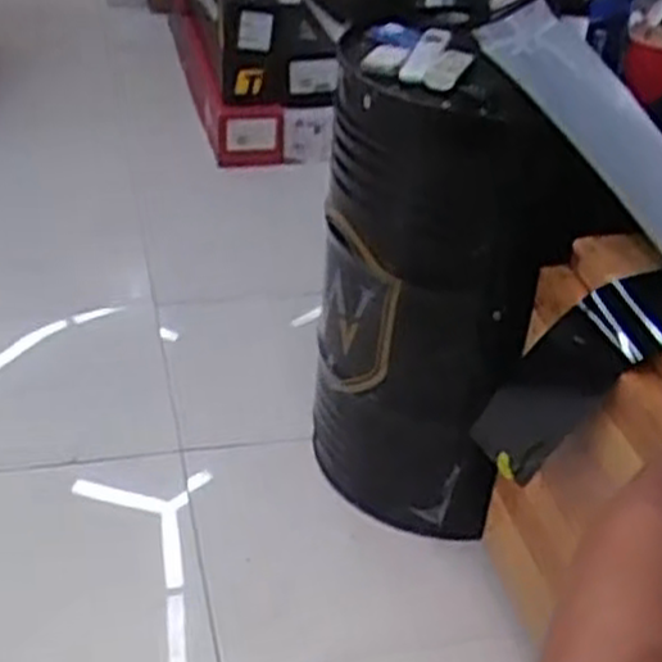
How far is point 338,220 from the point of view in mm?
1667

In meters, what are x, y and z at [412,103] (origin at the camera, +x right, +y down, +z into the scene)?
(0.123, -0.345, 1.507)

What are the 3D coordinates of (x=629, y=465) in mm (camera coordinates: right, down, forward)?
(403, 181, 1334)

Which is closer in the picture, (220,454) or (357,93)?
(357,93)

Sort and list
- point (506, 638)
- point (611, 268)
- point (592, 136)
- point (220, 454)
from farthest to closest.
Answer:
point (220, 454)
point (506, 638)
point (592, 136)
point (611, 268)

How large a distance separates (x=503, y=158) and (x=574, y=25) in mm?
239

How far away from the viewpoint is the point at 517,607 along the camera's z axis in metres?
1.807

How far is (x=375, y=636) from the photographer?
1.780 metres

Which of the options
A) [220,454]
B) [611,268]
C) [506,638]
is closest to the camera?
[611,268]

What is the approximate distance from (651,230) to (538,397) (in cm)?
34.5

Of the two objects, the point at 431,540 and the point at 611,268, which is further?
the point at 431,540

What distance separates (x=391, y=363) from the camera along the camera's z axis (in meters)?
1.787

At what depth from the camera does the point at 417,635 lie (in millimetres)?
1781

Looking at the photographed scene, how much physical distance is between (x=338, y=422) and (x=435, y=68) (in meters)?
0.679

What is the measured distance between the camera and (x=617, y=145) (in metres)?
1.543

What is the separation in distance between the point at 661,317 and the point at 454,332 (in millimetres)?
415

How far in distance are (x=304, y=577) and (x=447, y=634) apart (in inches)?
11.44

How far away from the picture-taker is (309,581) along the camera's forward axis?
1.872 meters

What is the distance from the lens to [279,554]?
1921 mm

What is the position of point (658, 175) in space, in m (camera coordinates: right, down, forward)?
(0.511, -0.243, 1.554)

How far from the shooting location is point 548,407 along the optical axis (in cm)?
146.9

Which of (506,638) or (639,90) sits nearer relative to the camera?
(639,90)

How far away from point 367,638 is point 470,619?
0.192 meters
